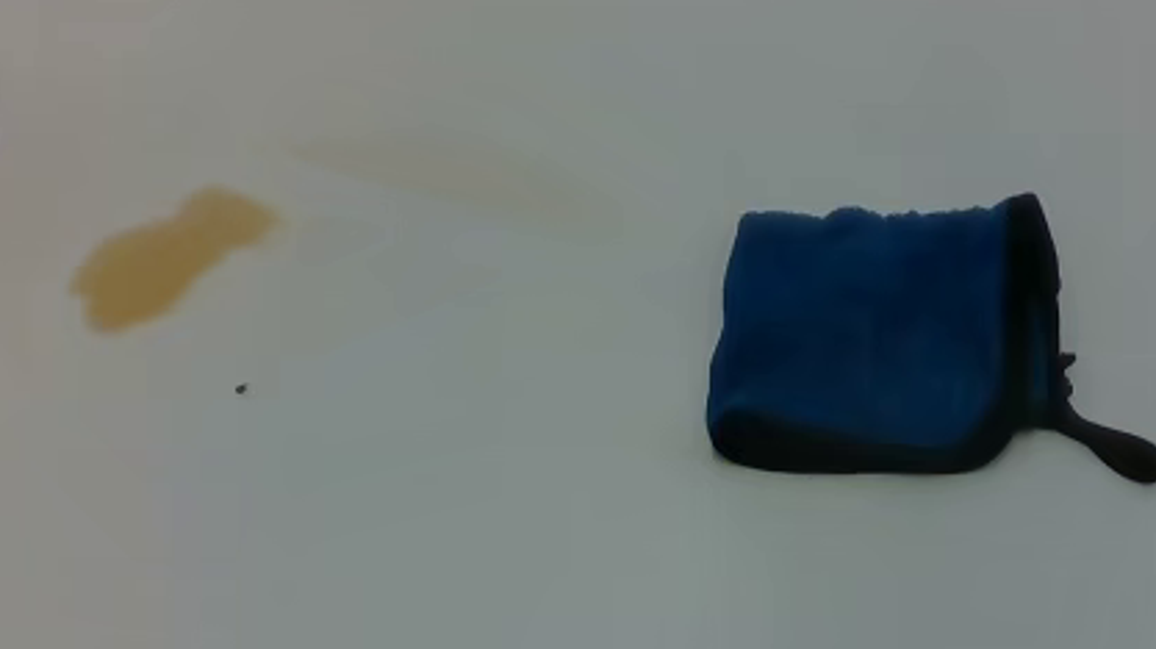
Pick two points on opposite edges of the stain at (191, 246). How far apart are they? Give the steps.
Actual span: about 7.4 cm
Endpoints: (88, 302), (264, 208)
Apparent span = sqrt((264 - 88)^2 + (302 - 208)^2) = 200 px
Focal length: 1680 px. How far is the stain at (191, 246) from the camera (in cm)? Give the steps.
Distance = focal length * actual span / apparent span = 1680 * 7.4 / 200 = 62.2 cm
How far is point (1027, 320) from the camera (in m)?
0.586
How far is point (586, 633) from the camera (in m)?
0.538
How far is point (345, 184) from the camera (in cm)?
64.7
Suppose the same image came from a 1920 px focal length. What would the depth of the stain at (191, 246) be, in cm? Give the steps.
Distance = focal length * actual span / apparent span = 1920 * 7.4 / 200 = 71.0 cm
